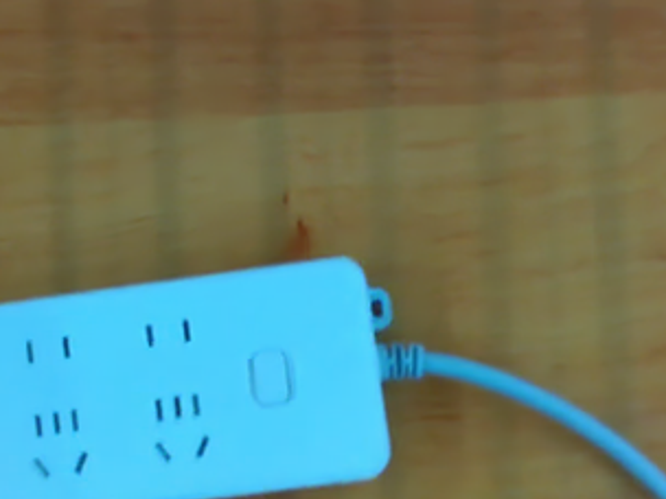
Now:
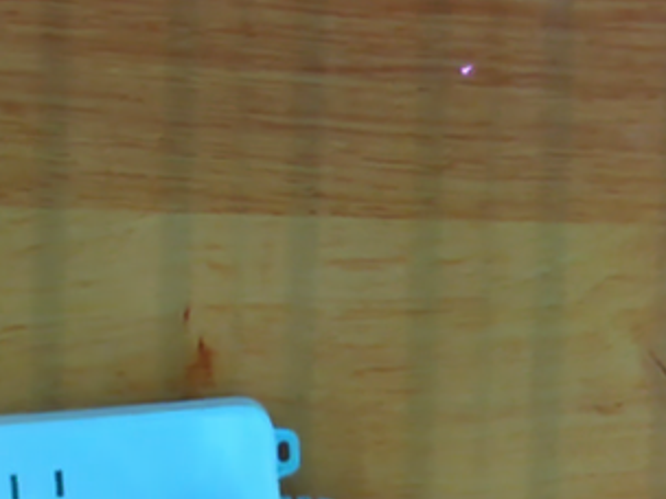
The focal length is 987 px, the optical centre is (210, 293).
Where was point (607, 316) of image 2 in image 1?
[661, 174]
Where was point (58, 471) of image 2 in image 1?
[185, 321]
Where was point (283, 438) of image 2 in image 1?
[376, 297]
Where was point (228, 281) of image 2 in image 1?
[319, 167]
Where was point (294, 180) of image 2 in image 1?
[370, 78]
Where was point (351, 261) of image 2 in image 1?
[425, 142]
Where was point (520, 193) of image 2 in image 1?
[571, 73]
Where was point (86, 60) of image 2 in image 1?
out of view
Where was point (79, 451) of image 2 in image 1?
[203, 306]
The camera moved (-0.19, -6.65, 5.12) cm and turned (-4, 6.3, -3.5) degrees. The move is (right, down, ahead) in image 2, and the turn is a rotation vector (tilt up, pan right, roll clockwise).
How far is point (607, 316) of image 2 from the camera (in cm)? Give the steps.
In image 1: (661, 174)
Lens distortion: small
Corrected for the turn = (661, 174) rotated by (4, -6.3, 3.5) degrees = (547, 134)
Disparity in y = 134 - 316 = -182 px
Pixels from centre = 134 - 293 = -159 px
Depth = (focal length * move down - pixels from centre * move ahead) / disparity = (987 * (-6.65) - (-159) * 5.12) / (-182) = (-6563.55 - (-814.08)) / (-182) = -5749.47 / (-182) = 31.6 cm
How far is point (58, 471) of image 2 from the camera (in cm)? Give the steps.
In image 1: (185, 321)
Lens distortion: small
Corrected for the turn = (185, 321) rotated by (4, -6.3, 3.5) degrees = (76, 247)
Disparity in y = 247 - 471 = -224 px
Pixels from centre = 247 - 293 = -46 px
Depth = (focal length * move down - pixels from centre * move ahead) / disparity = (987 * (-6.65) - (-46) * 5.12) / (-224) = (-6563.55 - (-235.52)) / (-224) = -6328.03 / (-224) = 28.3 cm
